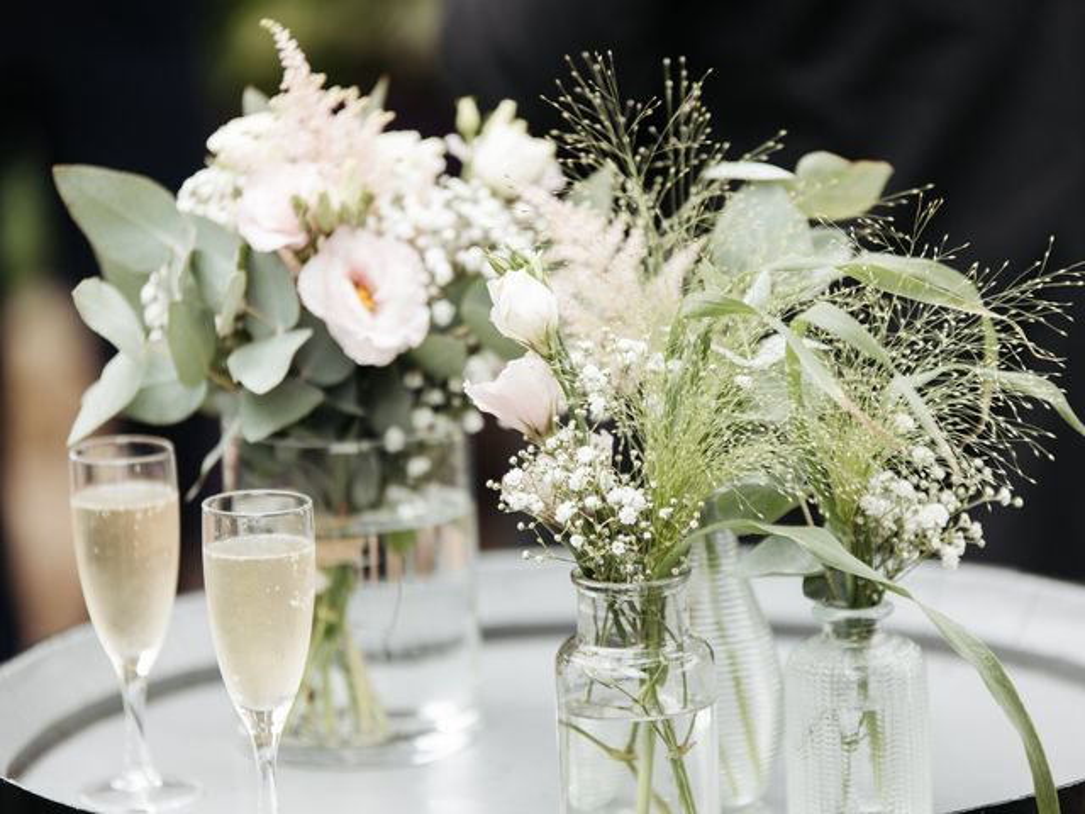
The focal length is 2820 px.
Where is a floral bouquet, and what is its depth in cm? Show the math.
Location: (316, 317)
Endpoints: (280, 27), (341, 735)
Size in pixels = sqrt((341 - 280)^2 + (735 - 27)^2) = 711 px
Actual size: about 36.3 cm
Distance from the camera = focal length * actual size / size in pixels = 2820 * 36.3 / 711 = 144.0 cm
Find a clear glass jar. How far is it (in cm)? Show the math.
Location: (380, 596)
Endpoints: (367, 443), (397, 762)
Size in pixels = sqrt((397 - 367)^2 + (762 - 443)^2) = 320 px
Actual size: about 16.8 cm
Distance from the camera = focal length * actual size / size in pixels = 2820 * 16.8 / 320 = 148.1 cm
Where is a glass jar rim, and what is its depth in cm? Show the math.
Location: (356, 441)
Endpoints: (241, 441), (461, 433)
Size in pixels = sqrt((461 - 241)^2 + (441 - 433)^2) = 220 px
Actual size: about 11.4 cm
Distance from the camera = focal length * actual size / size in pixels = 2820 * 11.4 / 220 = 146.1 cm
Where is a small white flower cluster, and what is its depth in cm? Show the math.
Location: (585, 502)
Endpoints: (521, 451), (648, 551)
Size in pixels = sqrt((648 - 521)^2 + (551 - 451)^2) = 162 px
Actual size: about 7.1 cm
Distance from the camera = focal length * actual size / size in pixels = 2820 * 7.1 / 162 = 123.6 cm
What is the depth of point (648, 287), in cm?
129.5
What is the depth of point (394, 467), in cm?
148.0
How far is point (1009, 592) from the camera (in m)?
1.66
